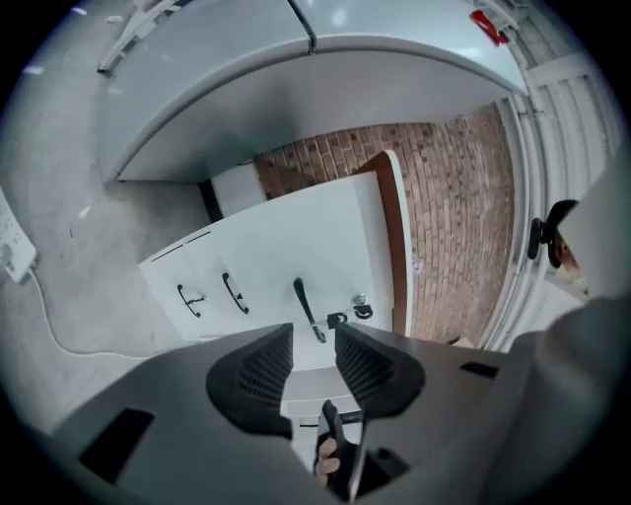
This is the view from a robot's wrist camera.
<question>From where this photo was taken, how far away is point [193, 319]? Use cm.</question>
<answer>36.4cm</answer>
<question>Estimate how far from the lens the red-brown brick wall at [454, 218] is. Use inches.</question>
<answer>31.5in</answer>
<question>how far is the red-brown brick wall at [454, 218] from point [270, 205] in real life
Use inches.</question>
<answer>46.1in</answer>
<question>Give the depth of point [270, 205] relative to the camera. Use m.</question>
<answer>0.261m</answer>
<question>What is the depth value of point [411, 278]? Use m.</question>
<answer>0.247m</answer>
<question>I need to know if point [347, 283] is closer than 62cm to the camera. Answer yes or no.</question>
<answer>yes</answer>
